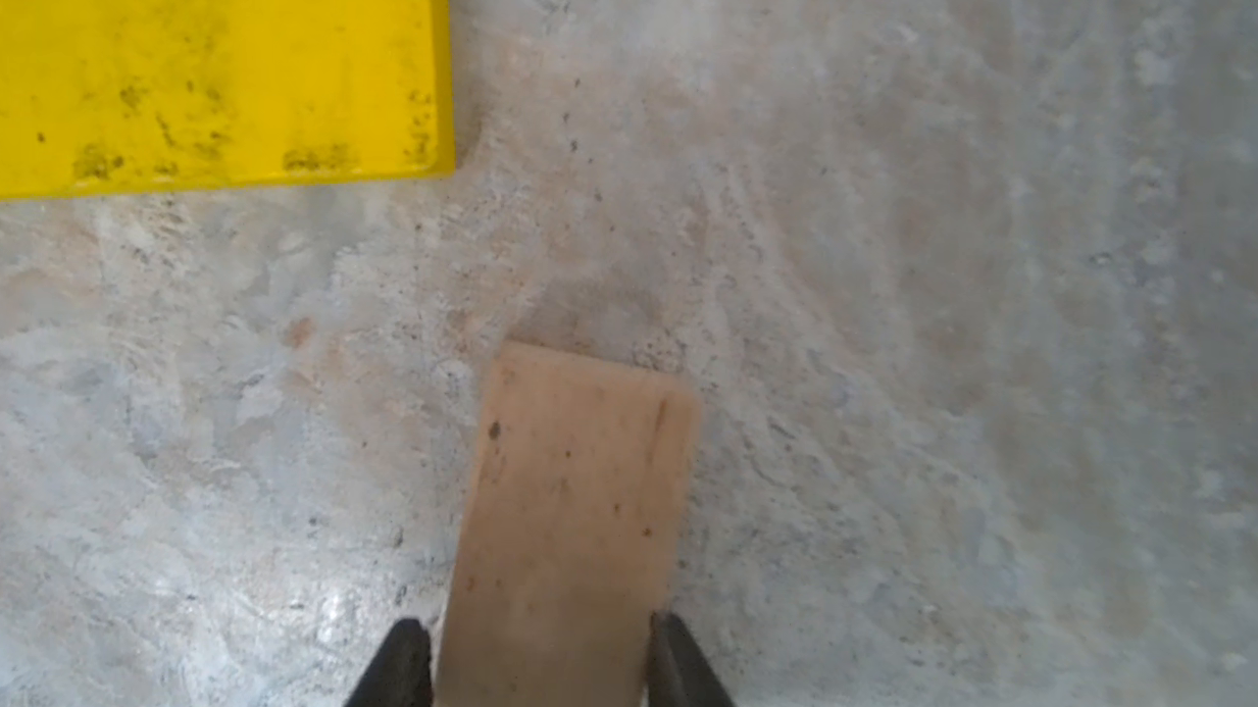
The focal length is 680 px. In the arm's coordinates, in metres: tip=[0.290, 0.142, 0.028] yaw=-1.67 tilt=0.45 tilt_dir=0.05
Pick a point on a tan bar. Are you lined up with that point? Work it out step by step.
Tan bar: at (574, 507)
Where the gripper would land: (533, 644)
Error right in the image: about 0.005 m
Error up in the image: about 0.017 m
Image right, in the arm's axes = (cos(yaw), sin(yaw)) = (cos(-1.67), sin(-1.67)) = (-0.099, -0.995)
Image up, in the arm's axes = (-sin(yaw), cos(yaw)) = (0.995, -0.099)
Move = error right * image right + error up * image up = 0.005 * (-0.099, -0.995) + 0.017 * (0.995, -0.099) = (0.016, -0.007) m
Target = tip + move = (0.290, 0.142) + (0.016, -0.007) = (0.306, 0.135) m
Length of the move = sqrt(0.016^2 + (-0.007)^2) = 0.017 m
Lined up (within 0.02 m)? 0.017 < 0.02, so yes
